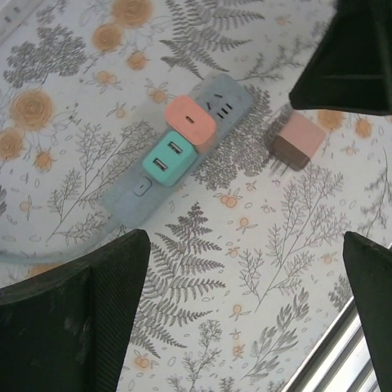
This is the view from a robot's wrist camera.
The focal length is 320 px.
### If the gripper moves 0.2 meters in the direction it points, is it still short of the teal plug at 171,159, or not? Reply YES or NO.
NO

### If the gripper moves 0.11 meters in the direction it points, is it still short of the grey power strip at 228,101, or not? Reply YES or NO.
YES

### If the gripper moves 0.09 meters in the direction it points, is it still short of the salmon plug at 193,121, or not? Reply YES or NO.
YES

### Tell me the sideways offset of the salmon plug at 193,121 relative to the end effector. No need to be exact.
Left 4 centimeters

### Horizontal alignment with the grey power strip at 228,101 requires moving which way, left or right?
Left

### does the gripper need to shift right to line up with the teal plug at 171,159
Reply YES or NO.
NO

